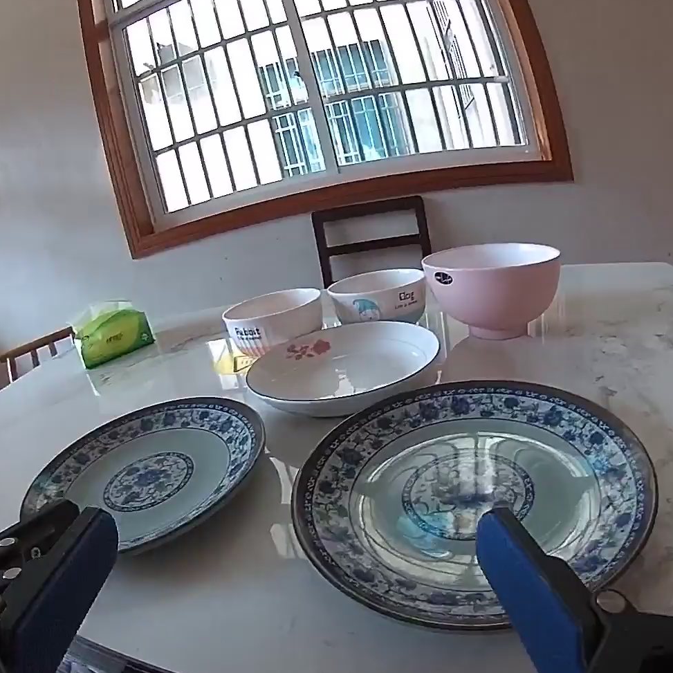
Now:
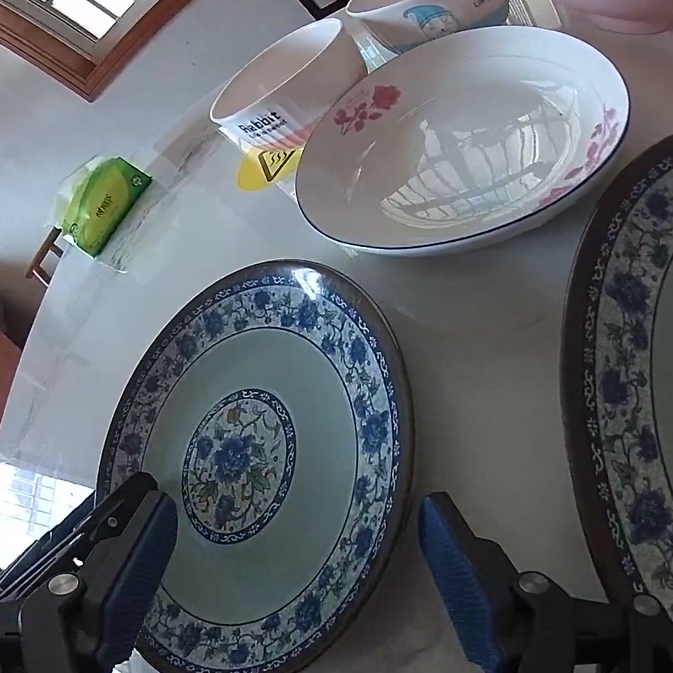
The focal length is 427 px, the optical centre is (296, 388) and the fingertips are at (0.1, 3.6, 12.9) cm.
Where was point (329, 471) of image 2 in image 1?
[203, 489]
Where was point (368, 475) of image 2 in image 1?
[227, 483]
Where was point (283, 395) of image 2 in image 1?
[194, 457]
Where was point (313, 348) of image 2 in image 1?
[220, 440]
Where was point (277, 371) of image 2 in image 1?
[195, 447]
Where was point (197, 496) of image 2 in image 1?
[115, 490]
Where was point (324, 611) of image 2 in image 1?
[168, 529]
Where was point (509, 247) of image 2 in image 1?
[339, 424]
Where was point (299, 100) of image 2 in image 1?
[274, 329]
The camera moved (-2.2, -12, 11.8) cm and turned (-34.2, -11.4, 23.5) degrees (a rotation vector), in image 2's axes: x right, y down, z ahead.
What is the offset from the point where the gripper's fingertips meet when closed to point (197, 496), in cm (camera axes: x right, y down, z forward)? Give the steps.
Same point in image 1: (115, 490)
Lens distortion: too large to triangulate
Depth by eye ≈ 20.4 cm
Right of the camera ≈ -4.9 cm
Down from the camera ≈ 5.4 cm
Offset = (right, down, depth) − fingertips = (-4.9, 5.4, 20.4) − (0.1, 3.6, 12.9) = (-5.0, 1.8, 7.5) cm
Between the fingers? no
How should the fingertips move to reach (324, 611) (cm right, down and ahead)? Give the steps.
Same point in image 1: (168, 529)
Lens distortion: large, but it mostly cancels out here
With the camera's turn undone = (168, 529) rotated by (34.2, 11.4, -23.5) degrees = (270, 292)
Parallax in y = 292 − 611 = -319 px
Pixels from centre = 292 − 388 = -96 px
Depth = (focal length × move down − pixels from centre × move ahead) ÷ parallax = (427 × (-12) − (-96) × 11.8) ÷ (-319) = (-5124 − (-1132.8)) ÷ (-319) = -3991.2 ÷ (-319) = 12.5 cm
Right of the camera ≈ 0.9 cm
Down from the camera ≈ 7.2 cm
Offset = (right, down, depth) − fingertips = (0.9, 7.2, 12.5) − (0.1, 3.6, 12.9) = (0.8, 3.6, -0.4) cm
Between the fingers? no
